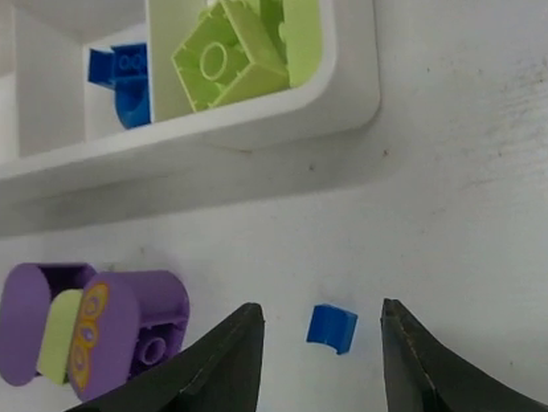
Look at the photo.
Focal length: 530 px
[request] Could you work out how far sideways the hand needs to shift to line up with the white tray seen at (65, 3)? Tell me briefly.
[reply] Roughly 4.9 in left for the white tray.
[request] Could you work out how far sideways the hand needs to shift to line up with the yellow-green block seen at (62, 317)? Tell me briefly.
[reply] Roughly 4.9 in left for the yellow-green block seen at (62, 317).
[request] Along the approach axis, how far is the white tray ahead of the jaws? Tell me briefly.
[reply] Roughly 6.6 in ahead of the tips.
